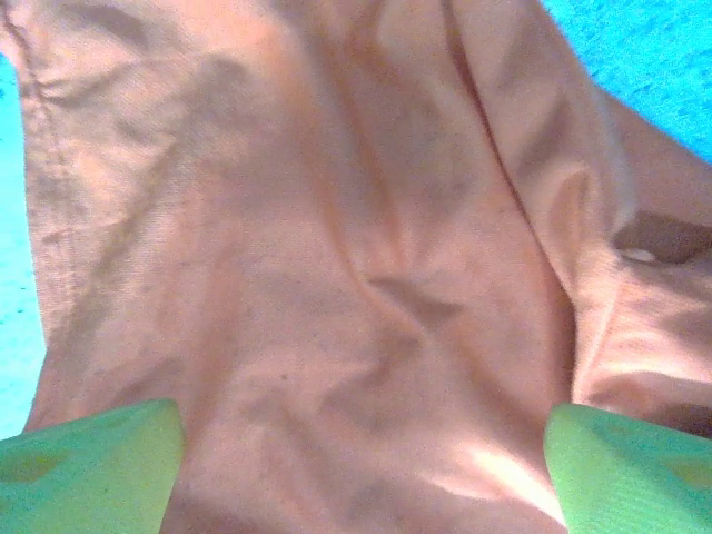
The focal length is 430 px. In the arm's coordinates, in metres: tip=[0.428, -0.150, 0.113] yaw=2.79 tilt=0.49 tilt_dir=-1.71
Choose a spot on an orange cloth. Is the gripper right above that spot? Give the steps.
Orange cloth: pixel (367, 230)
Going straight down, the gripper lands at: (387, 346)
Offset right in the picture ≈ -0.009 m
Offset up in the picture ≈ 0.051 m
Picture right, in the arm's axes = (cos(yaw), sin(yaw)) = (cos(2.79), sin(2.79)) = (-0.939, 0.344)
Picture up, in the arm's axes = (-sin(yaw), cos(yaw)) = (-0.344, -0.939)
Move = offset right × picture right + offset up × picture up = -0.009 × (-0.939, 0.344) + 0.051 × (-0.344, -0.939) = (-0.009, -0.051) m
Goal = tip + move = (0.428, -0.150) + (-0.009, -0.051) = (0.419, -0.201) m
Length of the move = √((-0.009)² + (-0.051)²) = 0.052 m
Lined up (within 0.02 m)? 0.052 ≥ 0.02, so no
